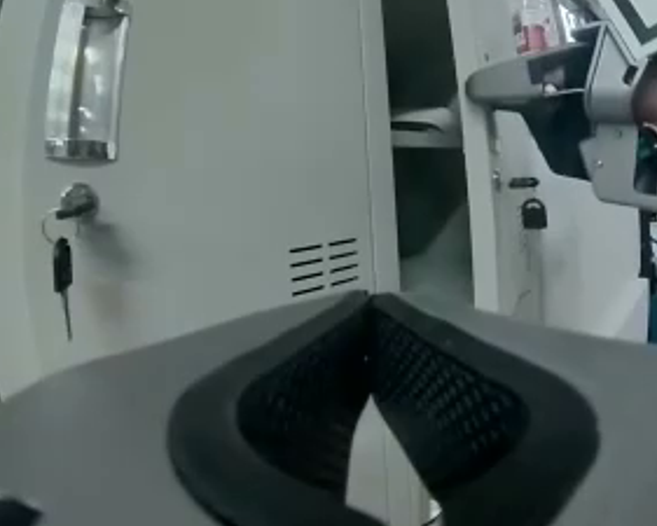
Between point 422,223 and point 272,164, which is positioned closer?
point 272,164

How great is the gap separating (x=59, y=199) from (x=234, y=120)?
0.421 ft

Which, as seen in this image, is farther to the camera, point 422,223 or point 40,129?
point 422,223

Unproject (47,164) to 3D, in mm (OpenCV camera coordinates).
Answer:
(-173, -45, 185)

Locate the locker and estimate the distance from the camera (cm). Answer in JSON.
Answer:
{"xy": [419, 118], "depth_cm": 33.9}

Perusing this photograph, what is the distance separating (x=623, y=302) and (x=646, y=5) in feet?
2.672

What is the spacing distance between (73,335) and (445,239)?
335mm

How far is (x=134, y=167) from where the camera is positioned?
0.697 feet

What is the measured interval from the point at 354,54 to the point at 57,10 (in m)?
0.244

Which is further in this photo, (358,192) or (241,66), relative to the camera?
(358,192)

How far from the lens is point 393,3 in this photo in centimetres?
31.4

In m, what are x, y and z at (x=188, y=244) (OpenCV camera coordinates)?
(-0.095, -0.009, 0.241)

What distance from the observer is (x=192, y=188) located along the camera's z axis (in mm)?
235

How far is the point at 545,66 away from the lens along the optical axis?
0.179m

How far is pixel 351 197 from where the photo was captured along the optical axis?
305 millimetres

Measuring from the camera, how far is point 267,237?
10.63 inches

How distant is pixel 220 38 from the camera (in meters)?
0.220

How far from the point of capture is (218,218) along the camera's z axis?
0.248 metres
